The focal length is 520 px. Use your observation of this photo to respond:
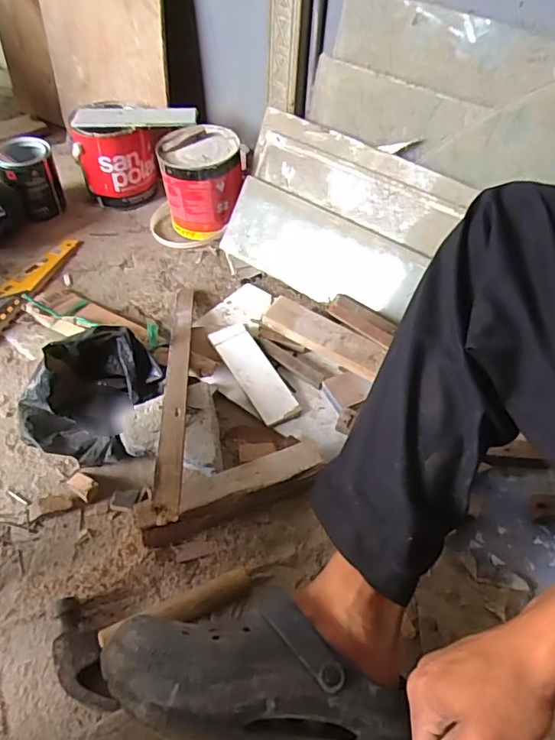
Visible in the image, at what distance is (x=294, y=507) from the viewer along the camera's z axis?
668 millimetres

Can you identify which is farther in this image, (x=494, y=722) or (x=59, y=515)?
(x=59, y=515)

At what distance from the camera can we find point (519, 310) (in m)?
0.441

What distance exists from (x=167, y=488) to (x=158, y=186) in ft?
2.409

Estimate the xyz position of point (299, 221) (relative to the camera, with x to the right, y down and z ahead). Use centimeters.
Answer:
(3.8, -25.7, 89.8)

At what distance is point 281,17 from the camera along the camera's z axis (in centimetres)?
84.5

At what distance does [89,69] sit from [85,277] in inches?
18.44

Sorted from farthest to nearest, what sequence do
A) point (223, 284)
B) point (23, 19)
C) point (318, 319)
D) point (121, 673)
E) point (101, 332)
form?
point (23, 19) → point (223, 284) → point (318, 319) → point (101, 332) → point (121, 673)

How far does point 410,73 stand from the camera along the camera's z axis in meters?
0.780

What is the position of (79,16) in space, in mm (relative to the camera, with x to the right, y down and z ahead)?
(-377, -675, 993)

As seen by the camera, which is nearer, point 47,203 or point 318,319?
point 318,319

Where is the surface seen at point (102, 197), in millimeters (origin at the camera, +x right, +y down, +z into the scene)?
(-353, -347, 1048)

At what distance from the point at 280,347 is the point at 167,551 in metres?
0.351

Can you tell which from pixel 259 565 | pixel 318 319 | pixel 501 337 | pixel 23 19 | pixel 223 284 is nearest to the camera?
pixel 501 337

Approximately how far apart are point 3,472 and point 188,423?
0.850 feet

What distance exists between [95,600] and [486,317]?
51.3 centimetres

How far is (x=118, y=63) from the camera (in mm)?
1025

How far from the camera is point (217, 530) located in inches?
25.14

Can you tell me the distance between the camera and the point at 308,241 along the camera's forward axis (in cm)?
89.2

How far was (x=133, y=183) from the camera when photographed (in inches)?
40.54

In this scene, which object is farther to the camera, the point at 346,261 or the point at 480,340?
the point at 346,261

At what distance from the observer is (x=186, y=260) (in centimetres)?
97.4

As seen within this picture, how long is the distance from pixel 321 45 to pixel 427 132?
0.800 ft
